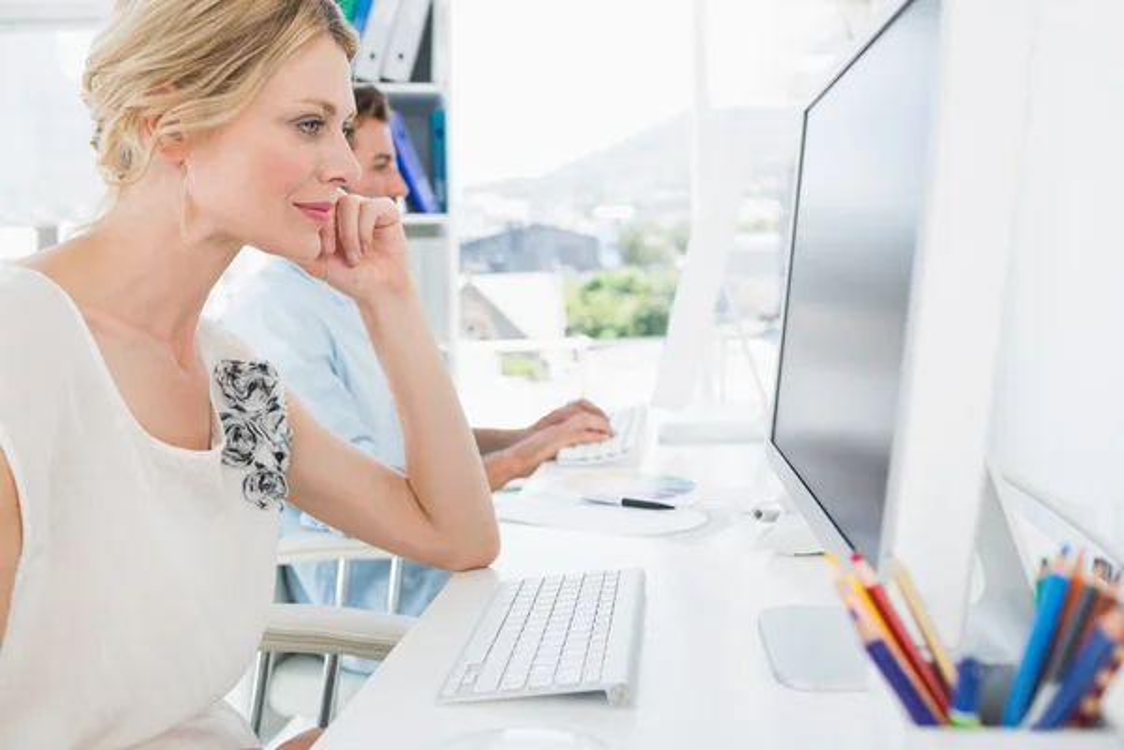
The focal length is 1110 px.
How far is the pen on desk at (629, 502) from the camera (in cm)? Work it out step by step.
Edges: (583, 498), (676, 508)
Physical size parallel to the image plane ≈ 11.7 cm
Size in pixels = √((676 − 583)² + (508 − 498)²) = 94 px
Depth = focal length × physical size ÷ size in pixels = 1110 × 11.7 ÷ 94 = 138.2 cm
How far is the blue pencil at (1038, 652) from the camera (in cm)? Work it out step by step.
Edges: (1061, 557), (1012, 727)
Physical size parallel to the image plane ≈ 6.7 cm
Size in pixels = √((1061 − 1012)² + (727 − 557)²) = 177 px
Depth = focal length × physical size ÷ size in pixels = 1110 × 6.7 ÷ 177 = 42.0 cm
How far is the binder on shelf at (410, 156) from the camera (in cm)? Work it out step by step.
Edges: (390, 111), (434, 214)
Physical size parallel to the image plane ≈ 27.9 cm
Size in pixels = √((434 − 390)² + (214 − 111)²) = 112 px
Depth = focal length × physical size ÷ size in pixels = 1110 × 27.9 ÷ 112 = 276.5 cm
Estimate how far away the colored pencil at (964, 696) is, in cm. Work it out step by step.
Edges: (967, 656), (964, 727)
Physical size parallel to the image plane ≈ 2.6 cm
Size in pixels = √((967 − 964)² + (727 − 656)²) = 71 px
Depth = focal length × physical size ÷ size in pixels = 1110 × 2.6 ÷ 71 = 40.6 cm
